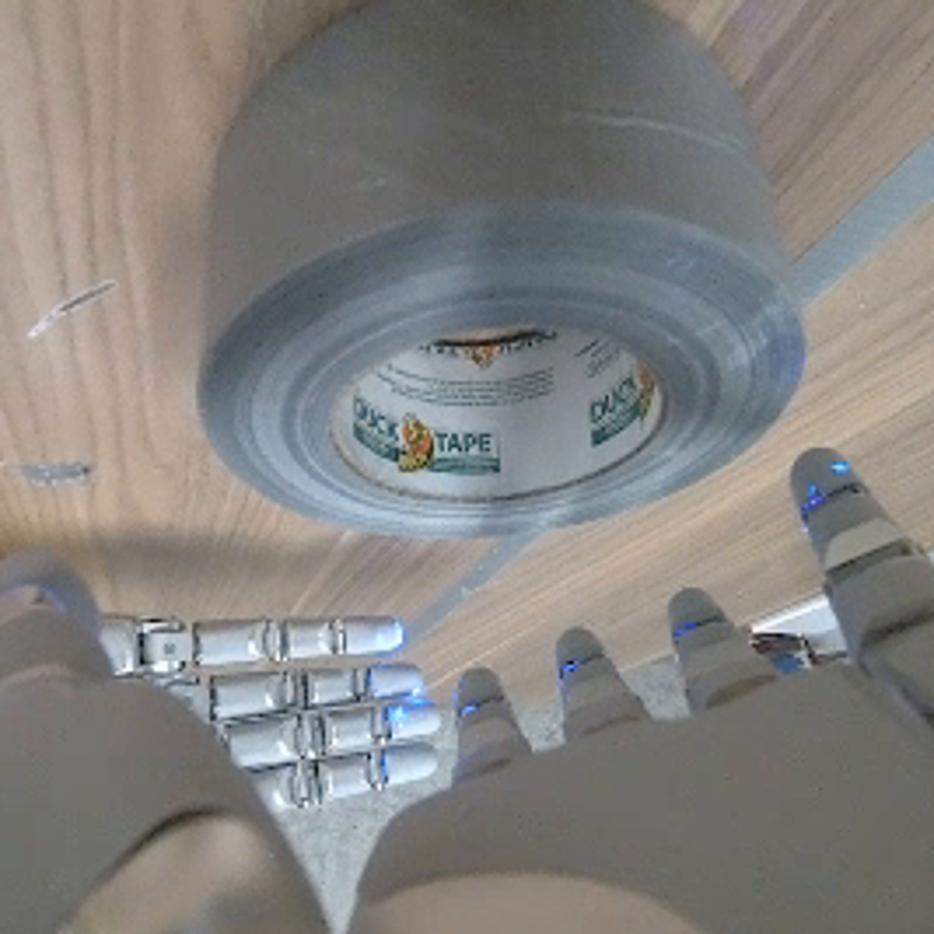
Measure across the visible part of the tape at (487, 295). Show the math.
Real size ≈ 11.2 cm
Edges: (213, 240), (796, 276)
Size in the image = √((796 − 213)² + (276 − 240)²) = 584 px
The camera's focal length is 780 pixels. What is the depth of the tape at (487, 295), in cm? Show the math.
Distance from the camera = focal length × real size / size in the image = 780 × 11.2 / 584 = 15.0 cm
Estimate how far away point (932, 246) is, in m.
0.21
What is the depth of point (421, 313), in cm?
14.5
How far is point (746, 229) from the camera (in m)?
0.14
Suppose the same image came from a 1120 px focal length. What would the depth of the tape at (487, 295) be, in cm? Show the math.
Distance from the camera = focal length × real size / size in the image = 1120 × 11.2 / 584 = 21.5 cm
